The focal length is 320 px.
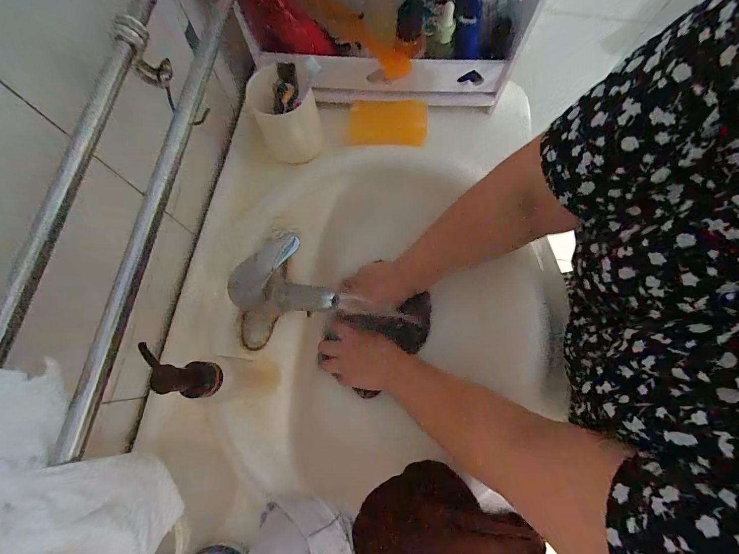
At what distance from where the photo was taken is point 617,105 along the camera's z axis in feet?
0.721

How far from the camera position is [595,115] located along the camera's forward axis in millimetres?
235

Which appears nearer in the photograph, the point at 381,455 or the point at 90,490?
the point at 90,490

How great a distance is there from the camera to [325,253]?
0.510 m

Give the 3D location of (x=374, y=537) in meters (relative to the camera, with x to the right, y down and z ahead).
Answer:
(0.005, 0.250, 0.312)

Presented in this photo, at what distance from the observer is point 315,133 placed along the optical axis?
0.454 m

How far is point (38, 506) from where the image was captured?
5.55 inches

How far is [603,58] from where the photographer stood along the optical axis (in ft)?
1.671

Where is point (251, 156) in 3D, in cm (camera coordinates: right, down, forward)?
(-15.9, -16.3, 43.8)

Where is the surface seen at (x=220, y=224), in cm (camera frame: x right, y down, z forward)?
(-20.1, -7.0, 43.8)

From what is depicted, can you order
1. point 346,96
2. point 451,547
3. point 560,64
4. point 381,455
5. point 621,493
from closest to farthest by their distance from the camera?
1. point 621,493
2. point 451,547
3. point 381,455
4. point 346,96
5. point 560,64

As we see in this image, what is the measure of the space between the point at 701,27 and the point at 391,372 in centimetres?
38.6

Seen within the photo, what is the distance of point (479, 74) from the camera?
435 mm

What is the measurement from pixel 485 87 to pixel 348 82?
0.189 metres

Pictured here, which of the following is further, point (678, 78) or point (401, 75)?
point (401, 75)

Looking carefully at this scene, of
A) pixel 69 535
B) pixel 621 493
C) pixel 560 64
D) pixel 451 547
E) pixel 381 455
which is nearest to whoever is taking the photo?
pixel 69 535

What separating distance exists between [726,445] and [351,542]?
292 millimetres

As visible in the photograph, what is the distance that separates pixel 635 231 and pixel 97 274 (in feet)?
1.517

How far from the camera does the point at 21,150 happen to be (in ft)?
1.169

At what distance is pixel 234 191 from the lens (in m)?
0.434

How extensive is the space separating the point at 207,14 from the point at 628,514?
56.3 centimetres

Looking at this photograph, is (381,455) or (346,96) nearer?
(381,455)

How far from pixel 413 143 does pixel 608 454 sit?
16.28 inches
